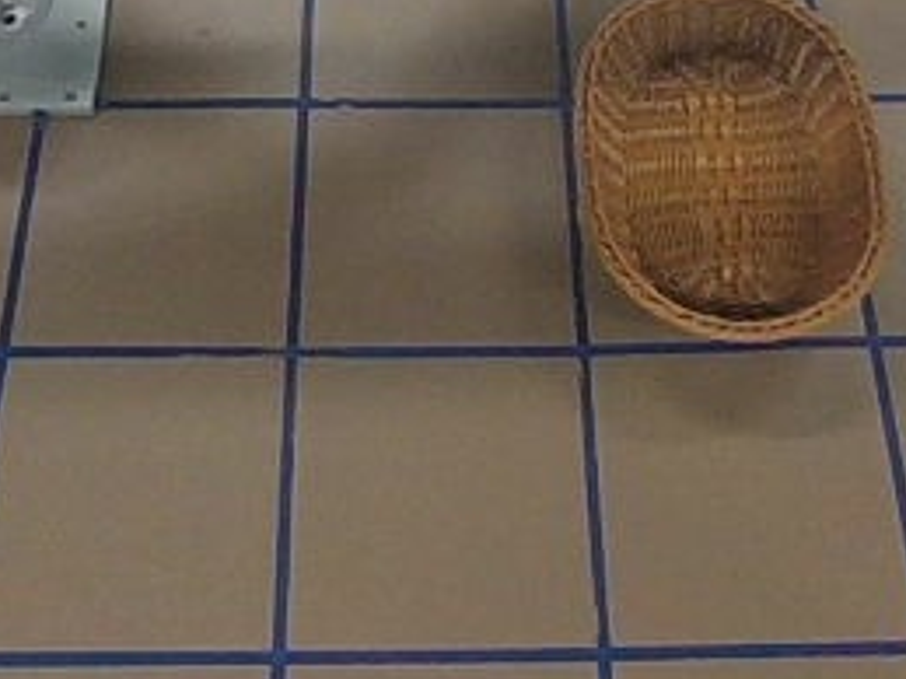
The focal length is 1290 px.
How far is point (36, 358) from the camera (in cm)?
106.0
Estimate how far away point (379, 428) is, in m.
1.030
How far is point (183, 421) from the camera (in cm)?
103.2
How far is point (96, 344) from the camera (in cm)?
106.4
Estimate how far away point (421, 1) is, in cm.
123.7
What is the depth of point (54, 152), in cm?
115.7
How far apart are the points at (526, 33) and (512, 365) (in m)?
0.332
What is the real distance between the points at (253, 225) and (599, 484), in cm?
36.4
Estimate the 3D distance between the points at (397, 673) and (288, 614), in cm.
9.1
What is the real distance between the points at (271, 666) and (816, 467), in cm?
44.3
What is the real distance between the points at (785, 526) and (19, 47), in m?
0.784
